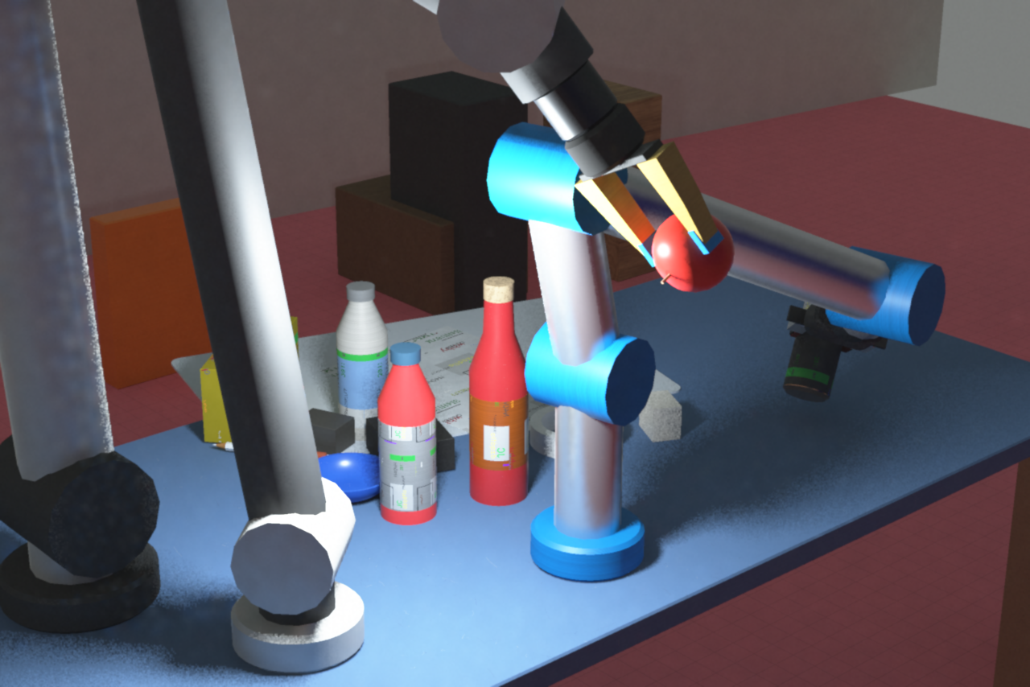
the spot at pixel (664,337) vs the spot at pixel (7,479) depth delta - 67 centimetres
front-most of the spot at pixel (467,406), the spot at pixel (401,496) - the spot at pixel (401,496)
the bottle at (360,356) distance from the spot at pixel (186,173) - 56 centimetres
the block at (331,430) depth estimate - 197 centimetres
